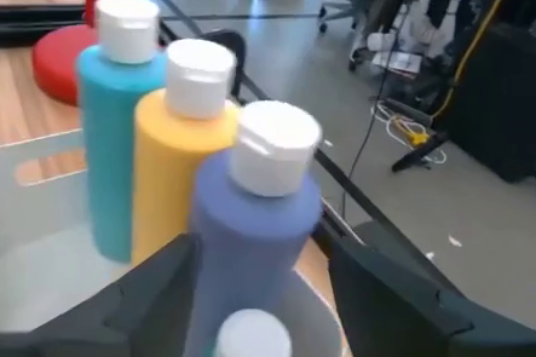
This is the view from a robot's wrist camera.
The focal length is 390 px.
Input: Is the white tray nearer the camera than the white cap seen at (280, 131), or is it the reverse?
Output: white cap
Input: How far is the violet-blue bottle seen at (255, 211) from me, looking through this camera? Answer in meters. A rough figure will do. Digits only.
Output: 0.14
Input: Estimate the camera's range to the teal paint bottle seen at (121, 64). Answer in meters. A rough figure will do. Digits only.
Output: 0.19
